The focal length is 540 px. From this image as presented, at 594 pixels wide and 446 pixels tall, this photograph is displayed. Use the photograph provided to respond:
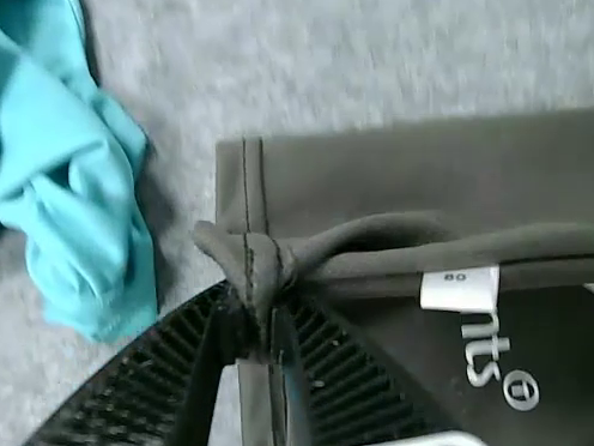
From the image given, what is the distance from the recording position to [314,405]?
0.09 m

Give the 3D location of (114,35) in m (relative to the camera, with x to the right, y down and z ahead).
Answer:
(-0.085, -0.088, 0.250)

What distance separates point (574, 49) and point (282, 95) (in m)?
0.12

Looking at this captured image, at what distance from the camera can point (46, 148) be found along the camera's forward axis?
201 millimetres

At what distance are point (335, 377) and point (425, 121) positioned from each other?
0.14 m

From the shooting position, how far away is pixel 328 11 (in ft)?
0.78

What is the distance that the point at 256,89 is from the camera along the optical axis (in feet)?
0.77

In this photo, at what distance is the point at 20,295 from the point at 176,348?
0.16 m

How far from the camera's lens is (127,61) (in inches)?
9.70

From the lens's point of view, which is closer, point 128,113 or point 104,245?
point 104,245

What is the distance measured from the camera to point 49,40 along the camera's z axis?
245 mm

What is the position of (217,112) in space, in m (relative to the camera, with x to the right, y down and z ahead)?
(-0.035, -0.049, 0.236)

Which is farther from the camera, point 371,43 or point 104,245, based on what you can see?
point 371,43

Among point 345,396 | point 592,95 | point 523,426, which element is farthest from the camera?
point 592,95

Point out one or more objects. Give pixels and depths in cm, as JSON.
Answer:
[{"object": "crumpled teal shirt", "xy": [16, 139], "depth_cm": 20.9}]

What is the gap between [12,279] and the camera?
233 millimetres

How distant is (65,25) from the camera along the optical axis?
0.25m

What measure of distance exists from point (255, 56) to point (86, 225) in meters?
0.10
